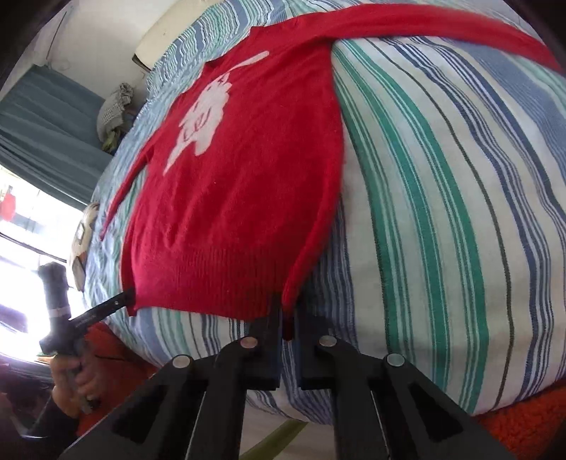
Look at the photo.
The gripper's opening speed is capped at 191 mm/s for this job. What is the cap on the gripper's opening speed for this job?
191 mm/s

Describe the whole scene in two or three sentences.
A red long-sleeved top with a white design is spread out on a cloth striped in white, green and blue. Black gripper fingers reach in from the bottom edge, close to the garment's lower edge. At the left, a hand and another dark gripper are visible.

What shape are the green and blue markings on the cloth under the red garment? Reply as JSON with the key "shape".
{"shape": "stripes"}

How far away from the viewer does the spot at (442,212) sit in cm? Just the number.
8.3

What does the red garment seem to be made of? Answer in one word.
Fabric

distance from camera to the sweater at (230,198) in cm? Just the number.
15.1

